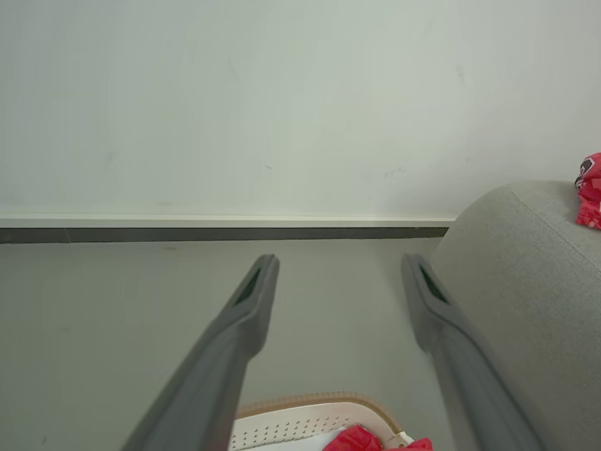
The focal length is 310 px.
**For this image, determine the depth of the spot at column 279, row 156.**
Around 0.626 metres.

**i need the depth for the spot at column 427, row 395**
Maybe 0.511 metres.

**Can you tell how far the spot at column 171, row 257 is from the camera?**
About 0.677 metres from the camera.

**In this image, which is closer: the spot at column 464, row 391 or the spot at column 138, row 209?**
The spot at column 464, row 391 is in front.

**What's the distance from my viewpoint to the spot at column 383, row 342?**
Looks like 0.586 metres.

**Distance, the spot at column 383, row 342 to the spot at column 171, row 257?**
Best guess: 0.477 metres.

